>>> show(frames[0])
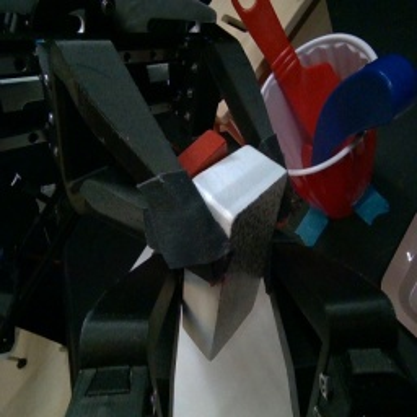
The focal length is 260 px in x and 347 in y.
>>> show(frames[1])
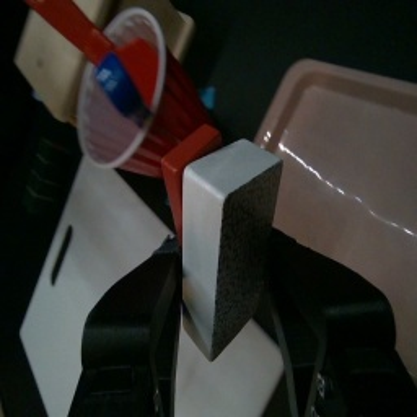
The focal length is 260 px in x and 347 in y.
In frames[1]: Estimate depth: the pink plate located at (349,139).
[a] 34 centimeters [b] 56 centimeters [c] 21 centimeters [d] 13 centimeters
c
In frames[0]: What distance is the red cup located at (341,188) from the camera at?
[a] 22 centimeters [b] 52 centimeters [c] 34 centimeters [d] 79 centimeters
a
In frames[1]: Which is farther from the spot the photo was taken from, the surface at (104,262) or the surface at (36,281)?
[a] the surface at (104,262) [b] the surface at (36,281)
b
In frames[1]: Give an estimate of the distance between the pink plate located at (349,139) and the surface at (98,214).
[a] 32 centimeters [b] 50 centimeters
a
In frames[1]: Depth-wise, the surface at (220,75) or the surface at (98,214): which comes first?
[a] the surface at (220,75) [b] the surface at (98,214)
a
